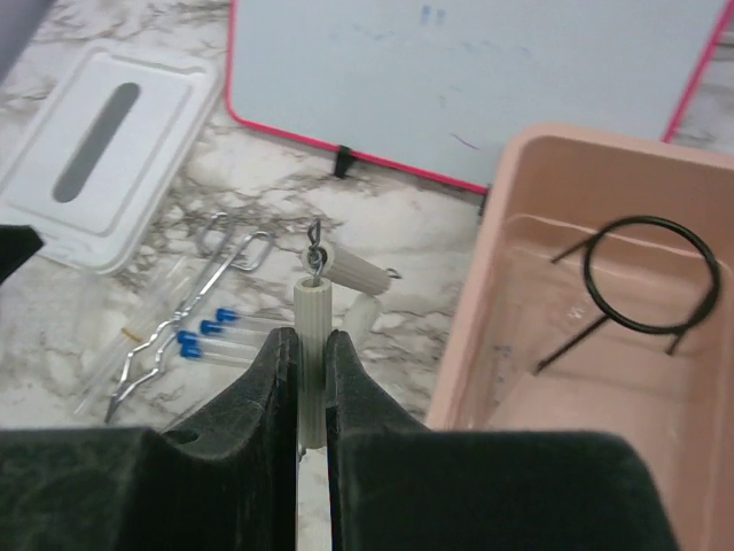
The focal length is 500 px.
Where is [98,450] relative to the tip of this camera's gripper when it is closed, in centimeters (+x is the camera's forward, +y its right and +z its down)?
(-11.6, -0.3, -0.8)

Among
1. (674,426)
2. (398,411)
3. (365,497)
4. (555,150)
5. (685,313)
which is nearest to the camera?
(365,497)

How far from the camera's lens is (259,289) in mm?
485

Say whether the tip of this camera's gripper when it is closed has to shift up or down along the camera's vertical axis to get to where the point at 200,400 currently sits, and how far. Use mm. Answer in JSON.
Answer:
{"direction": "down", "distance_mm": 95}

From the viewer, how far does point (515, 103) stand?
1.420ft

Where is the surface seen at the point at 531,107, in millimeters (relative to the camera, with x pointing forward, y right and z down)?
(429, 138, -142)

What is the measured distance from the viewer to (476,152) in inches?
18.06

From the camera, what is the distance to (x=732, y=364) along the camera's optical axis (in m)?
0.378

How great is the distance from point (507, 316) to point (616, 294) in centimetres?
9.7

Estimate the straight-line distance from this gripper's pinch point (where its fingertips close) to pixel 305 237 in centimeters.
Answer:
36.1

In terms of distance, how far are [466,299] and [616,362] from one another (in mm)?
197

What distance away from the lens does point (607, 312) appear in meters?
0.321

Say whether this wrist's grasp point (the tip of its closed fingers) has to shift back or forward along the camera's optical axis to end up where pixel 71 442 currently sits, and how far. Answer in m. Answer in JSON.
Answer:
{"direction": "back", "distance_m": 0.116}

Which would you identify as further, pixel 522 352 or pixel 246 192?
pixel 246 192

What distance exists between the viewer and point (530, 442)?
0.034 meters

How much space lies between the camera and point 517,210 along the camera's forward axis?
1.409 feet

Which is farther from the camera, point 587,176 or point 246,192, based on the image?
point 246,192

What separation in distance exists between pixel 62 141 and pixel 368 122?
1.199 feet

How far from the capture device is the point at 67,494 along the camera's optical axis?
3.0 cm

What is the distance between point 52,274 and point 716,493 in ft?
2.020

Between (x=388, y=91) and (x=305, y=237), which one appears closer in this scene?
(x=388, y=91)

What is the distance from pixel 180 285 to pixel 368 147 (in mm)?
234

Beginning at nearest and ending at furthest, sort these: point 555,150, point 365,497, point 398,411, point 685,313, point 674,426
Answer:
1. point 365,497
2. point 398,411
3. point 555,150
4. point 674,426
5. point 685,313

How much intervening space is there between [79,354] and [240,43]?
355 millimetres

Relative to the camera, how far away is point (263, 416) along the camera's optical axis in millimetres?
83

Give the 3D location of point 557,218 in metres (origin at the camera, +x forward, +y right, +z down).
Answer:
(0.434, 0.161, -0.048)

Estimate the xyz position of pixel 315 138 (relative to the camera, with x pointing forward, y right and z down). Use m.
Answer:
(0.511, -0.053, -0.141)
